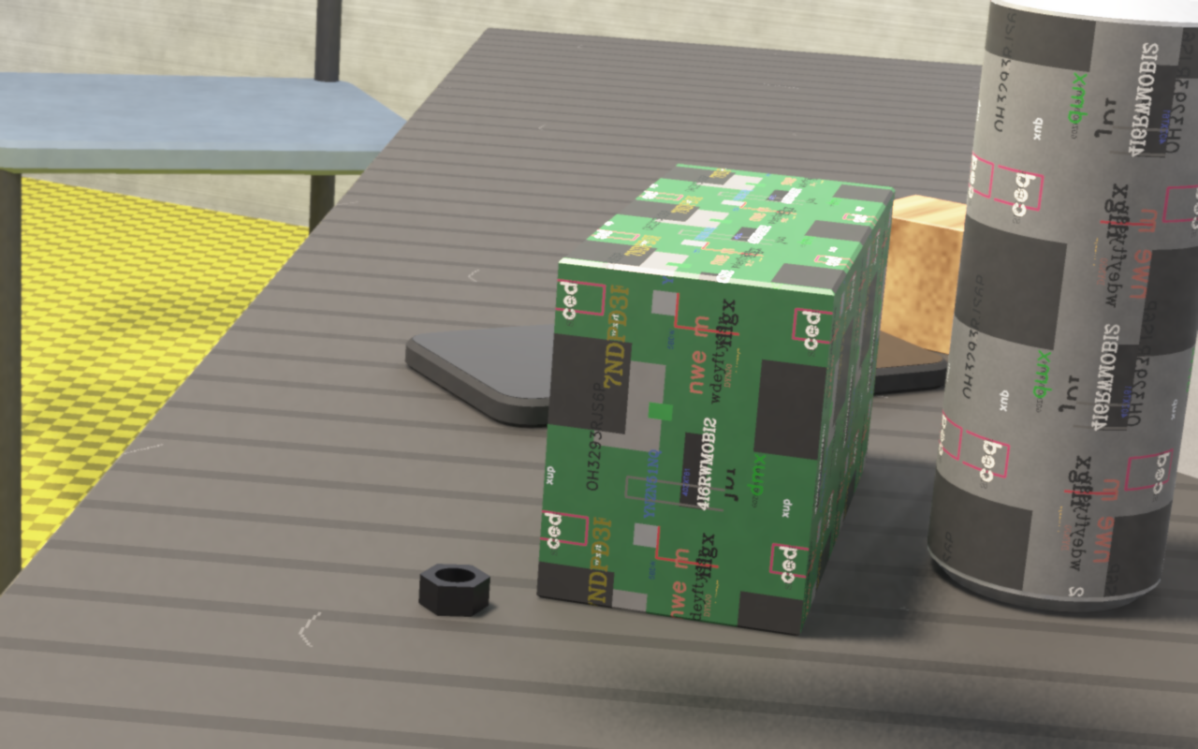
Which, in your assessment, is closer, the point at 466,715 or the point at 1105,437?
the point at 466,715

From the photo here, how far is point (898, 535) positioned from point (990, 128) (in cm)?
10.7

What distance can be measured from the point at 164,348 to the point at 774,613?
2.673 m

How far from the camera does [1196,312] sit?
47.7 cm

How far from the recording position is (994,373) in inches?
18.75

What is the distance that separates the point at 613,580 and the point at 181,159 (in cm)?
162.8

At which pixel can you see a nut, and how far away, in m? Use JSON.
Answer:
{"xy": [454, 590], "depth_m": 0.456}

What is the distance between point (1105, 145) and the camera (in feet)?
1.490

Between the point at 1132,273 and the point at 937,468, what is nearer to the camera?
the point at 1132,273

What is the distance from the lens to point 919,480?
570 millimetres

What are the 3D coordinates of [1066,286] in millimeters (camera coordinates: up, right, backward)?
(18, 98, -463)

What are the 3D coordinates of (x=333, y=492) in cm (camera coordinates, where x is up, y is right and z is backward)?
(-2.8, -6.3, -52.8)

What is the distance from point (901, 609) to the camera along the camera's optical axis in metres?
0.480

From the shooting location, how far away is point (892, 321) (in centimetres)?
70.7

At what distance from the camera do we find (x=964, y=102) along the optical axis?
125.9cm

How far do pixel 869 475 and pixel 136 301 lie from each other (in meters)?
2.833

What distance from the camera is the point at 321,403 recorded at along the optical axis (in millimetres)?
598

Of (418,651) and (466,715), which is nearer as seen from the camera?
(466,715)
